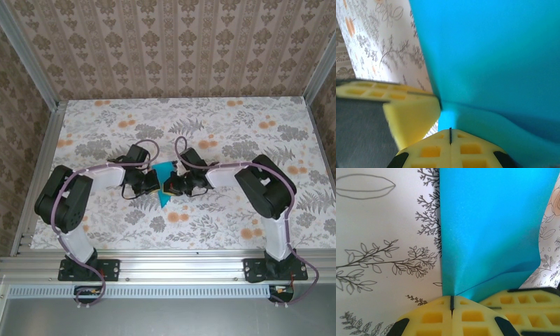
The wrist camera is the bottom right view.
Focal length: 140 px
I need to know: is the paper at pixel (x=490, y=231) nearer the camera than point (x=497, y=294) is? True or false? True
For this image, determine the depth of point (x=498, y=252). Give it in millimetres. The z-distance from the camera to point (x=498, y=252) is 103 millimetres.
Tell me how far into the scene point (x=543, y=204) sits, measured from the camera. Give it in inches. In camera coordinates, point (x=543, y=204) has a depth of 4.3 inches.
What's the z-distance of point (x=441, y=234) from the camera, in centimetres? From the lens, point (x=441, y=234) is about 7.3 centimetres away.
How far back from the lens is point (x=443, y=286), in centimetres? The camera is separated from point (x=443, y=286) by 8.7 centimetres.
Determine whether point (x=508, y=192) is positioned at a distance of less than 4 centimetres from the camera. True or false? False
